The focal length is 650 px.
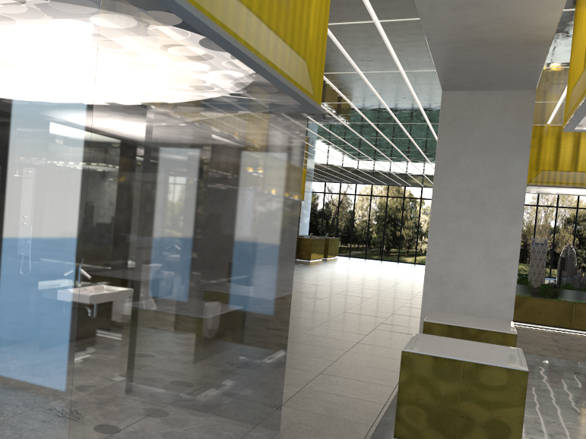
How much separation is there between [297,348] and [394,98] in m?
7.62

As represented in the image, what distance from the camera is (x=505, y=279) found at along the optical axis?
44.7 ft

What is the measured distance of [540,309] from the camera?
69.7 feet

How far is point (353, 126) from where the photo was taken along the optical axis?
23.1m

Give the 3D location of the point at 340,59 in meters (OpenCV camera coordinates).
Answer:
(0.92, -3.25, 13.84)

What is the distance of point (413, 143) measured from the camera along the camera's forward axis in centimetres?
2681

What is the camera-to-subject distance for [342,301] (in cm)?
2261

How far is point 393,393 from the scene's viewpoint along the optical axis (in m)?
10.7

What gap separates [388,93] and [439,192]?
4.21m

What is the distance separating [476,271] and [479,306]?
68 centimetres

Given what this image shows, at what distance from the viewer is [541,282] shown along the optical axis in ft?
76.4

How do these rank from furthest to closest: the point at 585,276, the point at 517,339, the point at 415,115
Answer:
1. the point at 585,276
2. the point at 415,115
3. the point at 517,339

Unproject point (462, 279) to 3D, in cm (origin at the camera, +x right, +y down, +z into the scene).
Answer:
(320, 120, 1379)

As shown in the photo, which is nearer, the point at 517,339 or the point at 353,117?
the point at 517,339

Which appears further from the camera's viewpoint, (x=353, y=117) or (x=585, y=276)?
(x=585, y=276)

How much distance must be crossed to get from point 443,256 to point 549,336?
7109 mm

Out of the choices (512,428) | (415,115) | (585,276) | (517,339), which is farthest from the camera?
(585,276)

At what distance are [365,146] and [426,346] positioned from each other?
68.7 ft

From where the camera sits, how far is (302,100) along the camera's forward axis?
727 centimetres

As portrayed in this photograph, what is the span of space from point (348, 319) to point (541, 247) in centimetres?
844

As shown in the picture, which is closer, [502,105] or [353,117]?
[502,105]

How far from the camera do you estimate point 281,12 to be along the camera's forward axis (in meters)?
6.26

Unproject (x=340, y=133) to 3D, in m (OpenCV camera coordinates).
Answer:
(1.66, -3.16, 24.95)
